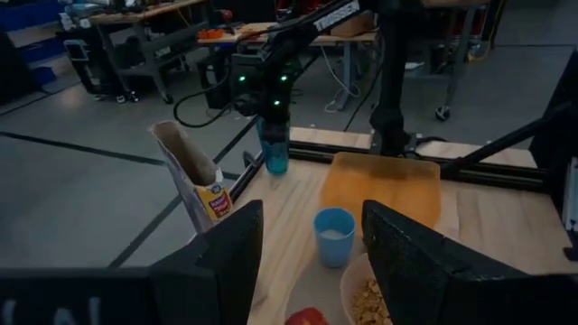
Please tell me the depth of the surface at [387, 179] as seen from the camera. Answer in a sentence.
Seen from the camera, the surface at [387, 179] lies at a depth of 78.8 cm.
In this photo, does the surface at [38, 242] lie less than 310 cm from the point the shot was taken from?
yes
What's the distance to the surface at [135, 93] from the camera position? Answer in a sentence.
The surface at [135, 93] appears at a camera distance of 412.1 cm.
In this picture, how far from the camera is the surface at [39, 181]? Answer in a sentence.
The estimated depth of the surface at [39, 181] from the camera is 260.4 cm.
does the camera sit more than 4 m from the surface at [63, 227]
no
